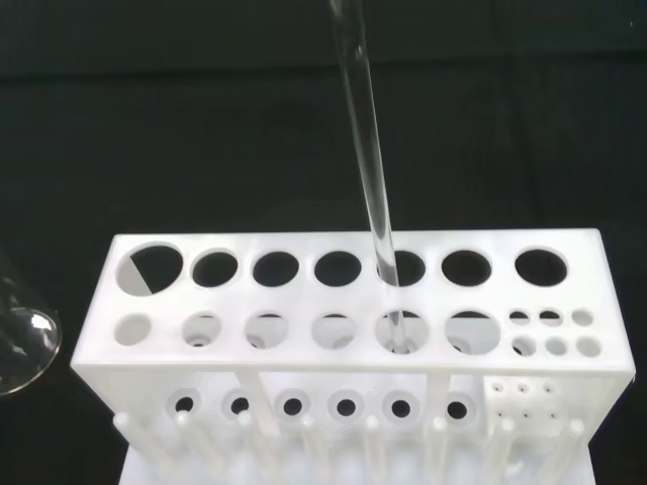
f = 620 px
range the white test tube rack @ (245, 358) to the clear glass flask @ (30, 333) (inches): 6.2
